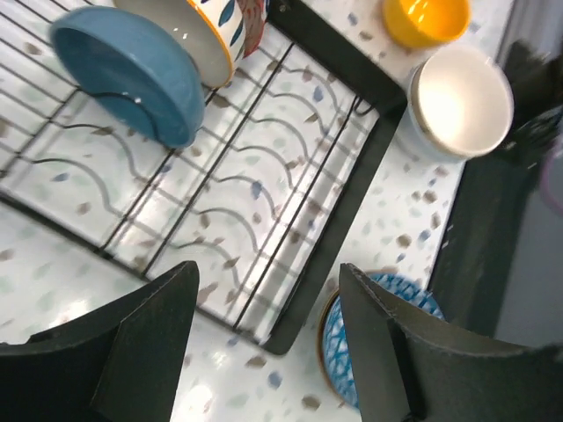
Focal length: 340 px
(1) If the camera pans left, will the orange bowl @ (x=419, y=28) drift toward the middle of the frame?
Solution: no
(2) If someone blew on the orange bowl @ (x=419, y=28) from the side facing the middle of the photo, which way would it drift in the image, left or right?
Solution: right
